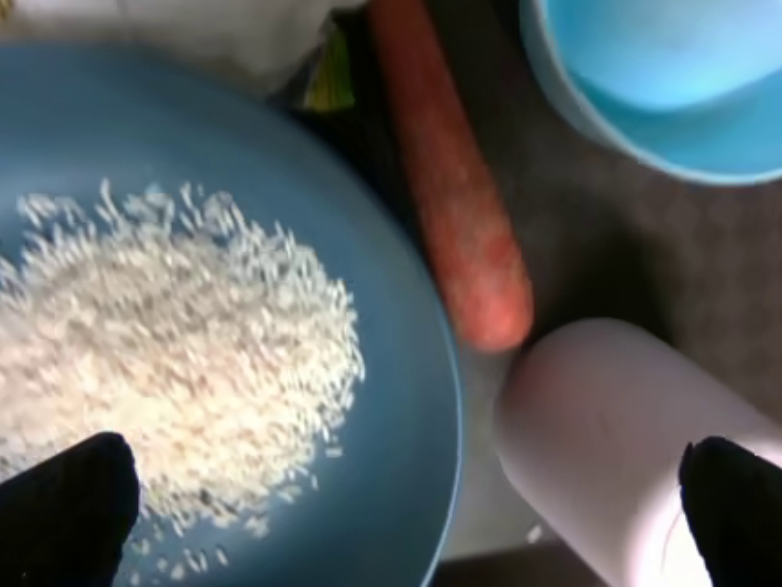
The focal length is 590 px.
> To bring the rice at <159, 330> horizontally closer to the carrot at <471, 247>, is moving it rightward in the image the wrong way?
no
> Suppose the rice at <159, 330> is to be moved into the carrot at <471, 247>'s column of the photo. Is the needed shift toward the right?
yes
